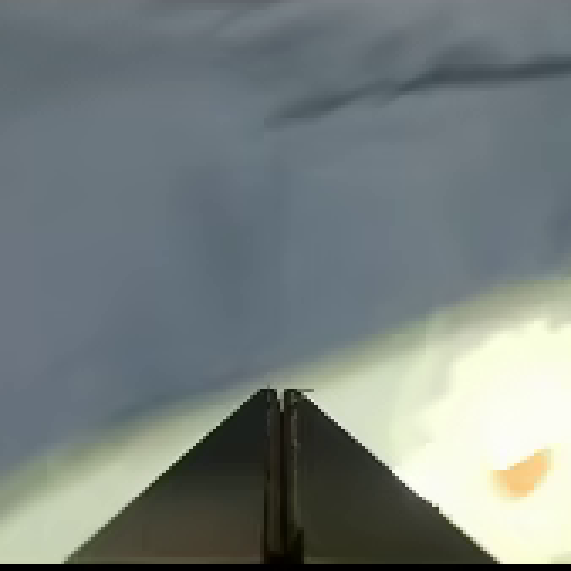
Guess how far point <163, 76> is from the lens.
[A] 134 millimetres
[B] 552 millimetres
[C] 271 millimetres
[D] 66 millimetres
[C] 271 millimetres

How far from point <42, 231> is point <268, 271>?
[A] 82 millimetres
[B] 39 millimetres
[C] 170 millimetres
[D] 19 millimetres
[A] 82 millimetres

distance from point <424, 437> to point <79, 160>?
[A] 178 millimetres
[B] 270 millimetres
[A] 178 millimetres

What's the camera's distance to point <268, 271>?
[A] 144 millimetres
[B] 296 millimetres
[B] 296 millimetres

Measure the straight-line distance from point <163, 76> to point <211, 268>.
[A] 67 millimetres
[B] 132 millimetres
[A] 67 millimetres

